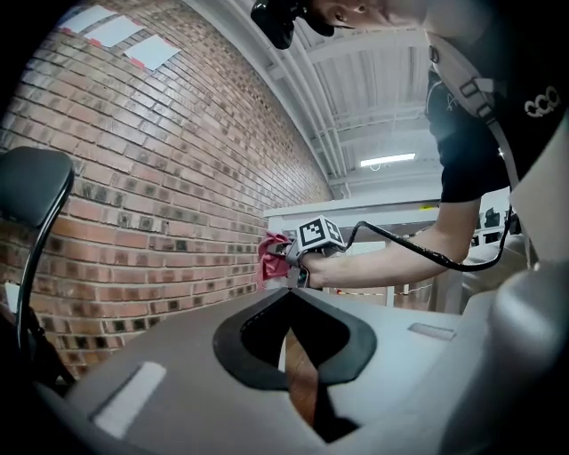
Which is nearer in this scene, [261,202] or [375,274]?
[375,274]

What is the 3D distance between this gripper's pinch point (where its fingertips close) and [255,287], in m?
0.826

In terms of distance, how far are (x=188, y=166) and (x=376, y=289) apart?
250.2 cm

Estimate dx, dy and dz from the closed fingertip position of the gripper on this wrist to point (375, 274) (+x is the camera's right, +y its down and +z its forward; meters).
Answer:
(0.155, 0.042, 0.103)

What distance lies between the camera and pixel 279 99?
1353 millimetres

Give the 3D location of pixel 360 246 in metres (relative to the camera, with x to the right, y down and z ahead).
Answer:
(2.017, 0.662, 3.386)

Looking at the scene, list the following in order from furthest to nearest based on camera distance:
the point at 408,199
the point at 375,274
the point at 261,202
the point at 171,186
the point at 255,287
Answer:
the point at 261,202
the point at 255,287
the point at 171,186
the point at 408,199
the point at 375,274

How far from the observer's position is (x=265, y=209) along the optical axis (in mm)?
994

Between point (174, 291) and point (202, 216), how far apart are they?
34.5 cm

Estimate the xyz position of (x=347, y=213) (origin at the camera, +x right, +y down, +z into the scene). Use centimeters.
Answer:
(16.0, -2.4, 33.9)

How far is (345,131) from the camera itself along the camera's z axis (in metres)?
2.298

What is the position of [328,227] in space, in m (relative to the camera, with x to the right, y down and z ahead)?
(0.086, 0.009, 0.271)

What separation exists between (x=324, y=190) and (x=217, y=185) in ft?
8.652

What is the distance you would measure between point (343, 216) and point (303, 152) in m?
1.914

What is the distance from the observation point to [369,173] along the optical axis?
3092 mm

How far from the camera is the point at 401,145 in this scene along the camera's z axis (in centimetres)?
221.3

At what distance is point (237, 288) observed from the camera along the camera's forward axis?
0.690 meters

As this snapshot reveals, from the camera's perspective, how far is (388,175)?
285.3 cm

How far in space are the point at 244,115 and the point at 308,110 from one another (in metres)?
1.308

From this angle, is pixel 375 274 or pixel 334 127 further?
pixel 334 127

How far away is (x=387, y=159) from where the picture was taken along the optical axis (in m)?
2.212

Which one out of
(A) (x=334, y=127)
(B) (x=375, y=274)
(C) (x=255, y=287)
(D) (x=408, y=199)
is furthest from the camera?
(A) (x=334, y=127)

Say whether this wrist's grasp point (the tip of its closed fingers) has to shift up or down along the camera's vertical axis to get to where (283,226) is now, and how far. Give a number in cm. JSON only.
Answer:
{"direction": "up", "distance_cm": 4.2}

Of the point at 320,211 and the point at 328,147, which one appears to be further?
the point at 328,147

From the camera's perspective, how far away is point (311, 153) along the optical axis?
2332mm

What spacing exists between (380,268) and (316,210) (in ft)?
0.726

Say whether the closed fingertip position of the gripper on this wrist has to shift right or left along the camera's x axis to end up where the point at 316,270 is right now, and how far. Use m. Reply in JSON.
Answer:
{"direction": "right", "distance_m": 0.051}
